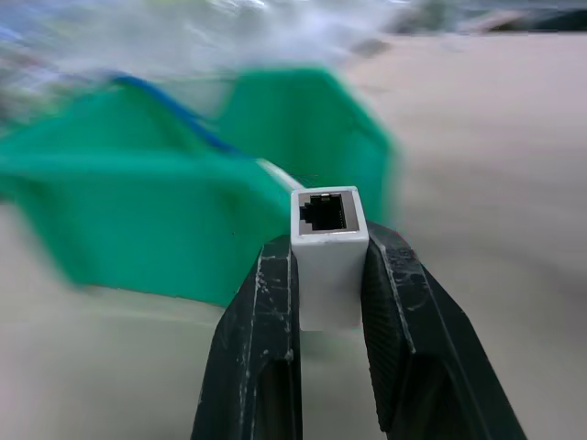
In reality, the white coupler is 1.5 centimetres wide.
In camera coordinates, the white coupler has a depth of 7.9 centimetres.
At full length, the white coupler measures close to 3.6 centimetres.
